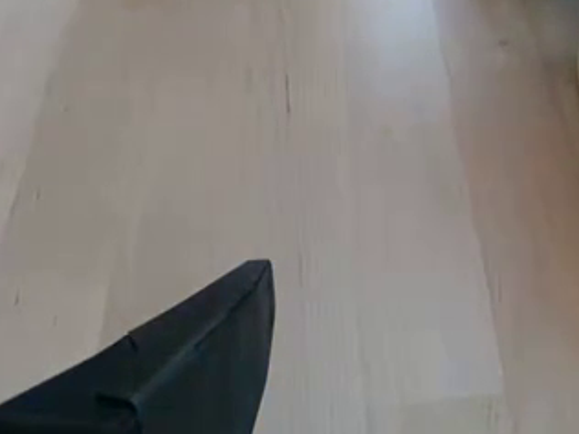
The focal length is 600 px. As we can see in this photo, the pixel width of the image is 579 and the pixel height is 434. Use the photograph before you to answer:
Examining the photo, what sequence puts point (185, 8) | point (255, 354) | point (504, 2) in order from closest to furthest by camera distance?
point (255, 354) < point (504, 2) < point (185, 8)

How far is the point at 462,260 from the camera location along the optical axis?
0.718 feet

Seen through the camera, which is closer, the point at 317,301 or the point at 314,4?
the point at 317,301

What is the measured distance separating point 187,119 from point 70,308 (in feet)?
0.310

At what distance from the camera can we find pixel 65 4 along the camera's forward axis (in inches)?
13.09

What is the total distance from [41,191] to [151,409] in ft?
0.732

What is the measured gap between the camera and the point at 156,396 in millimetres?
66

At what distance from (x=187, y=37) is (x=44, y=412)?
0.269 m

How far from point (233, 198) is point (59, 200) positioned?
0.073 metres

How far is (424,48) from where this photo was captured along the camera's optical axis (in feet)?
0.916

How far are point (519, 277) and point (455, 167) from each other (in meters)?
0.054

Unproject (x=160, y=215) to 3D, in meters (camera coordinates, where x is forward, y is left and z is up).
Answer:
(0.251, 0.051, 0.001)

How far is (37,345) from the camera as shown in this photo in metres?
0.229

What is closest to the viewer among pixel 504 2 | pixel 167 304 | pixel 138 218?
pixel 167 304

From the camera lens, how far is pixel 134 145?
273 mm

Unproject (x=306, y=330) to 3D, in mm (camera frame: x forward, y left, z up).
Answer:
(215, -7, -40)

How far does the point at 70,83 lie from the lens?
300mm

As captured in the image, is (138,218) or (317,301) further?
(138,218)

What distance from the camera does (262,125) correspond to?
0.880 feet

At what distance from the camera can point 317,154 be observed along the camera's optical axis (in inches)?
10.05

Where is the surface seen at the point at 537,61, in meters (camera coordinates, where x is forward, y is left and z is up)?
(0.264, -0.117, 0.073)
